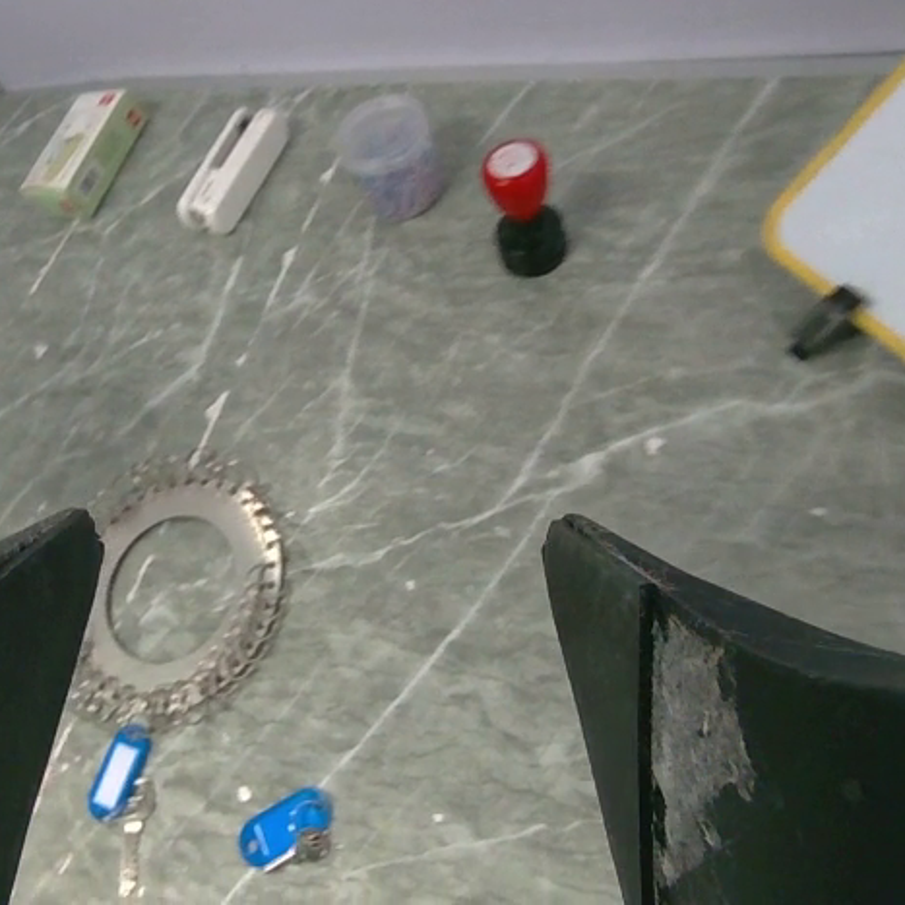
will need to grip the green-white box, how wide is it
(Unit: centimeters) Answer in JSON. Answer: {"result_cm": 6.0}
How much does the green-white box measure along its longest side? (Unit: centimeters) Answer in JSON. Answer: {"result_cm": 11.6}
Which one's further back, the small blue key at [126, 758] or the green-white box? Answer in JSON. Answer: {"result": "green-white box"}
Straight-line distance, the small blue key at [126, 758] to the green-white box at [70, 179]? (Unit: centimeters) Answer in JSON. Answer: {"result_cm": 43.8}
